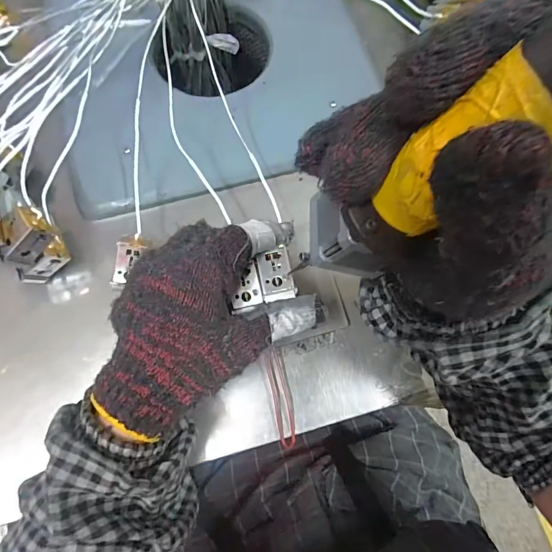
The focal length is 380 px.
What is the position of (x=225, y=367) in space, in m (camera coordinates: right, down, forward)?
(-0.030, 0.054, 0.227)

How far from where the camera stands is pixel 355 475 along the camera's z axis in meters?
0.44

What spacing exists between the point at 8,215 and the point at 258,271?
0.20 metres

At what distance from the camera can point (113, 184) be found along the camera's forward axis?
359 millimetres

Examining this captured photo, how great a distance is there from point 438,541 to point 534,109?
339mm

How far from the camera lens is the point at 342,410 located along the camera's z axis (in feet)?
1.02

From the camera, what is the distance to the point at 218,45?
404 millimetres

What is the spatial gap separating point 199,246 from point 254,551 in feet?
1.18

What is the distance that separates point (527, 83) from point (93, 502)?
0.881ft

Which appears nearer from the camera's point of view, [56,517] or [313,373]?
[56,517]

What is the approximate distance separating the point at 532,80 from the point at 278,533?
0.46 m

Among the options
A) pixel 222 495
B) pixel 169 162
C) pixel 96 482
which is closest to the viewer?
pixel 96 482

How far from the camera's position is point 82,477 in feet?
0.66

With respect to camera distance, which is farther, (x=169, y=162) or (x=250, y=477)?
(x=250, y=477)

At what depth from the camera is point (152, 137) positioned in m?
0.37

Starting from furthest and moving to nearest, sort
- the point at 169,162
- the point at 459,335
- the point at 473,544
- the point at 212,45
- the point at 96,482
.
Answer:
the point at 212,45 → the point at 169,162 → the point at 473,544 → the point at 96,482 → the point at 459,335

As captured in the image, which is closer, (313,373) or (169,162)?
(313,373)

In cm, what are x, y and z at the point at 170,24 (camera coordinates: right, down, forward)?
(-11.3, -26.7, 40.6)

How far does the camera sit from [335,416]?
0.31 metres

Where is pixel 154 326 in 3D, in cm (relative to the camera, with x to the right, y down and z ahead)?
(-6.9, 2.8, 21.6)

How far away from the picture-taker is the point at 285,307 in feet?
0.79

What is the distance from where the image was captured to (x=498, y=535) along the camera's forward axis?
26.91 inches

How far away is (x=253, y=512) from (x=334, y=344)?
0.27 meters
